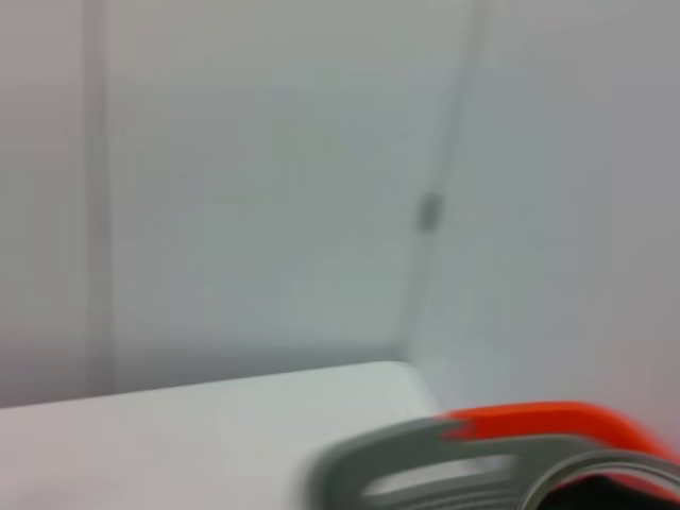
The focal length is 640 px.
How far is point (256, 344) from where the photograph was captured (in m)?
0.787

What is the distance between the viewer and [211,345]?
772 mm

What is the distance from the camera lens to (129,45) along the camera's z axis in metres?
0.579

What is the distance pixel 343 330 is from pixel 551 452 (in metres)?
0.362

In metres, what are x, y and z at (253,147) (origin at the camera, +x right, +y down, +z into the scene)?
(-0.095, -0.114, 0.655)

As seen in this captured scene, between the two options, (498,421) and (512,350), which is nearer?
(498,421)

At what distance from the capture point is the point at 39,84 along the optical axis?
1.900 feet

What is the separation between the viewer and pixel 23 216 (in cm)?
63.6

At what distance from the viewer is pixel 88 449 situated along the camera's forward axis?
0.627m

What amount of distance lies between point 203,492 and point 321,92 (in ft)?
1.302

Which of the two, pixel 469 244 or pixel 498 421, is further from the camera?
pixel 469 244

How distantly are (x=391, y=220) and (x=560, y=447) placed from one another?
0.332 meters

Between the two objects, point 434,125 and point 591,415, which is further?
point 434,125

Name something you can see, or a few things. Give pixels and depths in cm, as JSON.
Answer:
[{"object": "red-orange handle clip", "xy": [554, 419], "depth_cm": 46.9}]

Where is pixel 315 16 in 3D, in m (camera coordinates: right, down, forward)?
(-0.029, -0.225, 0.602)

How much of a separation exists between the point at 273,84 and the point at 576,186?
0.297m

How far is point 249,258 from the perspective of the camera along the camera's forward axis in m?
0.722

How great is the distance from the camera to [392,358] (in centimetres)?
84.3
